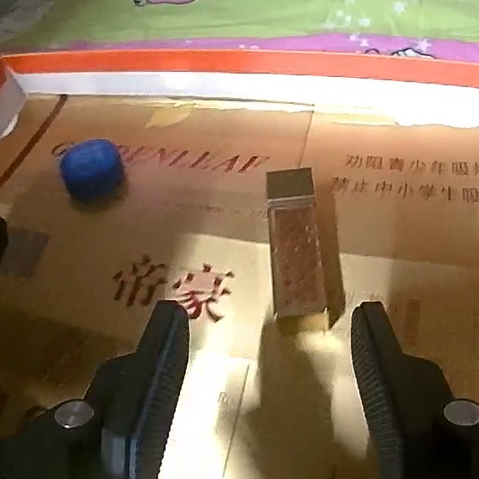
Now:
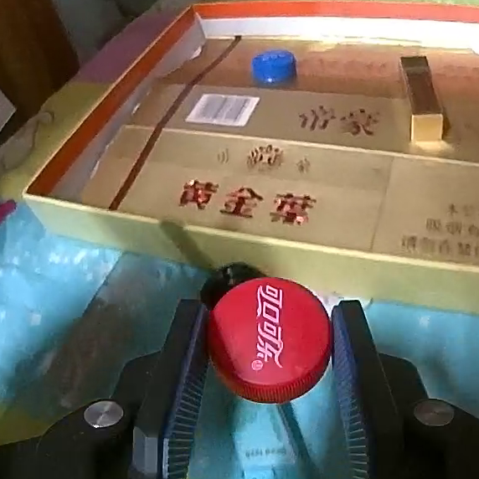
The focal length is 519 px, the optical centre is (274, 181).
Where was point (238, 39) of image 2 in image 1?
[63, 103]
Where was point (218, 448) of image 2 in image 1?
out of view
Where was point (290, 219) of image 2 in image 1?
hidden
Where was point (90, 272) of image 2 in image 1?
out of view
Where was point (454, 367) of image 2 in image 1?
out of view
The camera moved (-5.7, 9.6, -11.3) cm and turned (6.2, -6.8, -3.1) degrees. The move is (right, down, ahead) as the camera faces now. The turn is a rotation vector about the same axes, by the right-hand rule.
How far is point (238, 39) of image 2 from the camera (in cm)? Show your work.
Match in image 1: (63, 103)
Lens distortion: too large to triangulate
Depth by eye: about 41.4 cm
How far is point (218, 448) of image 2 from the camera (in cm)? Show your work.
Match in image 1: out of view, so can't triangulate
Depth by eye: about 18.1 cm
